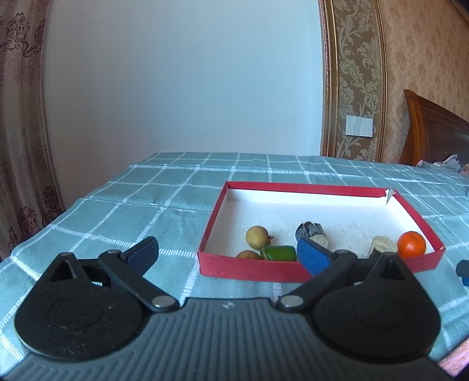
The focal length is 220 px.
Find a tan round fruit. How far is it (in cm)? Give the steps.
Pixel: (246, 254)
Endpoints: (238, 253), (259, 255)
Apparent size = √((259 - 238)² + (255 - 253)²) = 21 px
Actual size ≈ 2.2 cm
Depth = focal length · actual size / apparent size = 220 · 2.2 / 21 = 23.0 cm
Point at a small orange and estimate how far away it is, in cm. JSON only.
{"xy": [411, 243], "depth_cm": 19.5}
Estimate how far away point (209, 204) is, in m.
0.38
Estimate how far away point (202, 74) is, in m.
0.78
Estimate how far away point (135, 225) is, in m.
0.31
